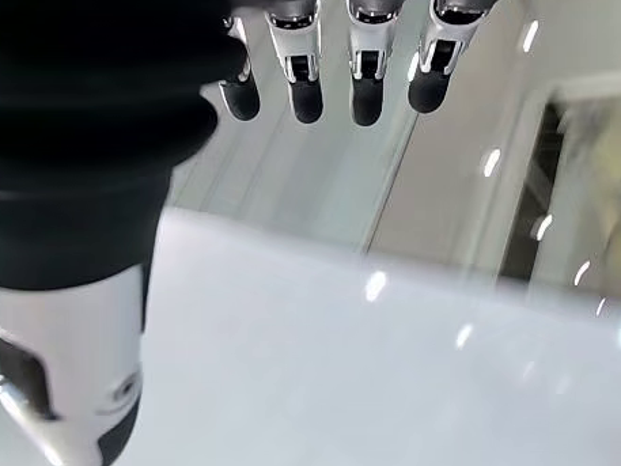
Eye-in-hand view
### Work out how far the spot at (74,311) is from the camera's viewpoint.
The camera is 69 mm from the spot at (74,311).

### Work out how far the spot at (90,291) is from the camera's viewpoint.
The camera is 68 mm from the spot at (90,291).

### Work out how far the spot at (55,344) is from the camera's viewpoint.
The camera is 70 mm from the spot at (55,344).

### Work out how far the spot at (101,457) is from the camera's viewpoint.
The camera is 92 mm from the spot at (101,457).

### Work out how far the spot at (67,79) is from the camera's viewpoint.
The camera is 52 mm from the spot at (67,79).

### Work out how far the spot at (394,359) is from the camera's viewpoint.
The camera is 527 mm from the spot at (394,359).

